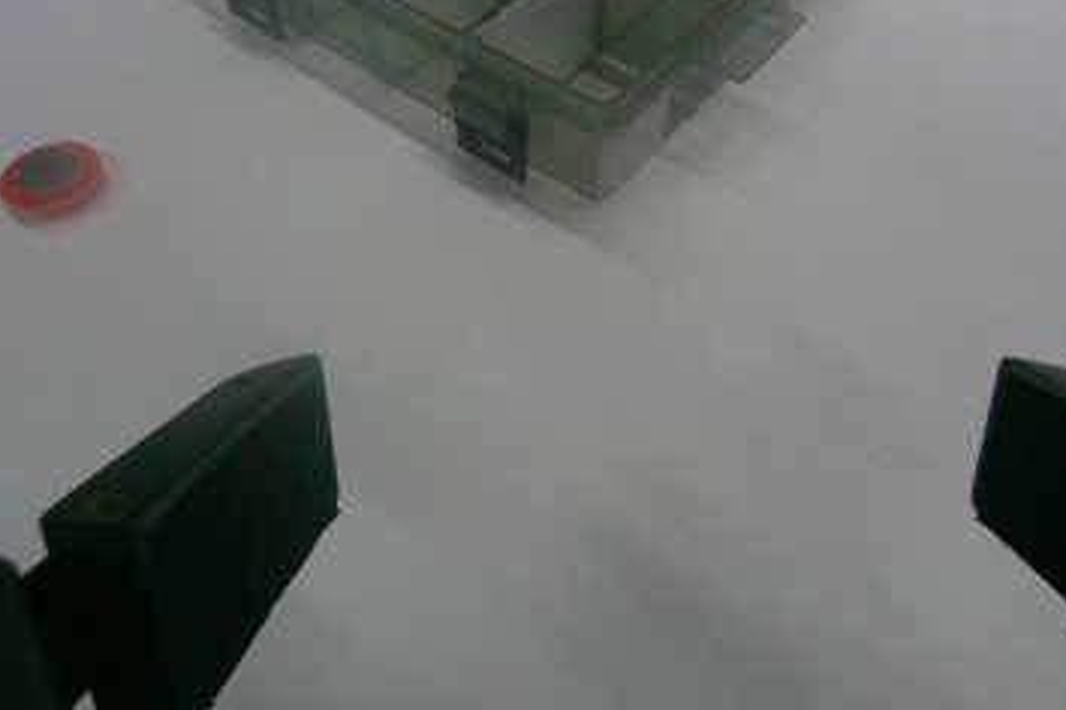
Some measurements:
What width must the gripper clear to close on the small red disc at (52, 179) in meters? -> Best guess: 0.030 metres.
